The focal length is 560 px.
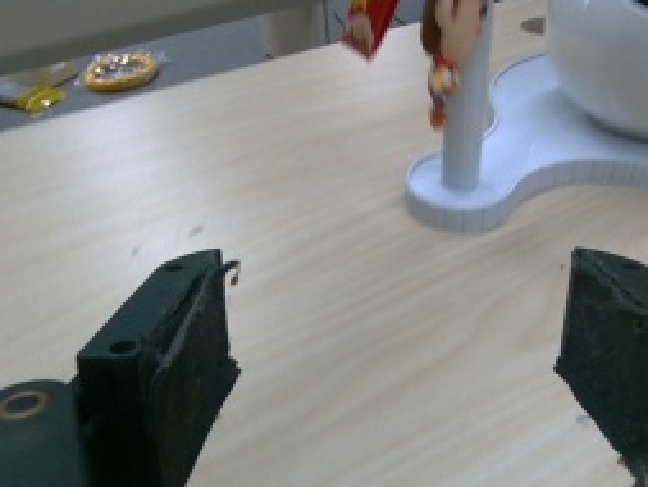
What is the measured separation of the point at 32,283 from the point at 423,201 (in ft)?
0.66

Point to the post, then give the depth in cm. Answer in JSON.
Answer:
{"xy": [464, 147], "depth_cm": 27.0}

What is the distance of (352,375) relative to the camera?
220 mm

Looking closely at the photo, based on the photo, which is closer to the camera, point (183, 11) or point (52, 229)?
point (52, 229)

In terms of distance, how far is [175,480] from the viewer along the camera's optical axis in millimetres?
76

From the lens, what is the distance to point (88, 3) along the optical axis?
1.38 m

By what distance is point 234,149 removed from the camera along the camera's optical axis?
365 mm

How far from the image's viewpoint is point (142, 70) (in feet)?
6.95

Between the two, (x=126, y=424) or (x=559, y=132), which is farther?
(x=559, y=132)

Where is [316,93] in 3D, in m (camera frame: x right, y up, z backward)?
(-0.005, 0.112, -0.418)

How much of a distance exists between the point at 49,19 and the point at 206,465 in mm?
1457

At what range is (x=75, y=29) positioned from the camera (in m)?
1.40

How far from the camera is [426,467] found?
0.19m

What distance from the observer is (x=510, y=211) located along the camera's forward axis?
0.28 m

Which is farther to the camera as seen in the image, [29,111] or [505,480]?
[29,111]

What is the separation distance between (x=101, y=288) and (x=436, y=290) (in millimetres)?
161

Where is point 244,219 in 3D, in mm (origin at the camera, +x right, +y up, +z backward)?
(-43, 13, -306)

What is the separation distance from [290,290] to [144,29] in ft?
4.64
